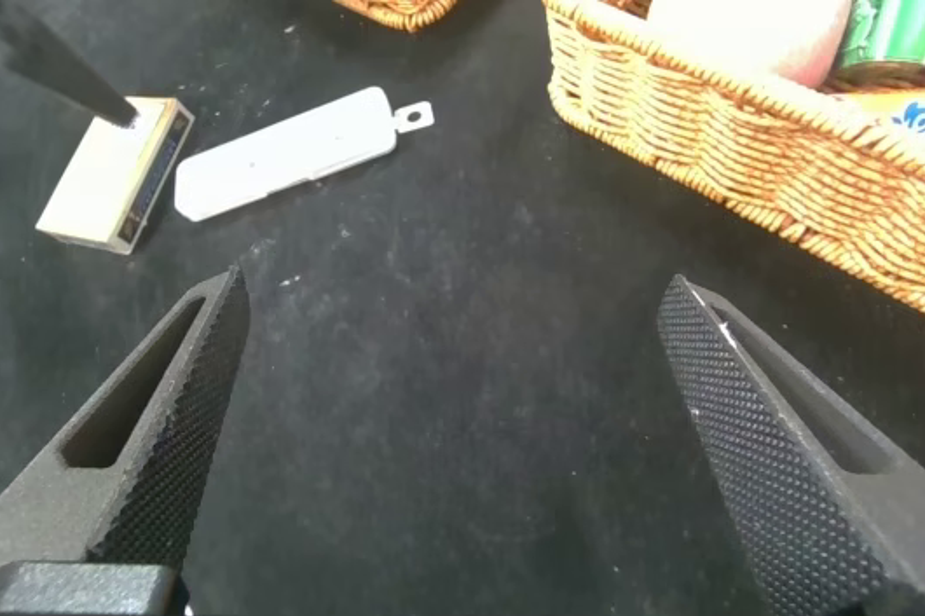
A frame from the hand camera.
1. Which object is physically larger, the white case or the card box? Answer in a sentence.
Comparing the card box and the white case, the one that measures more along its longest axis is the white case.
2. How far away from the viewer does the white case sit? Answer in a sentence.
Measured from the camera, the white case is 29.8 cm away.
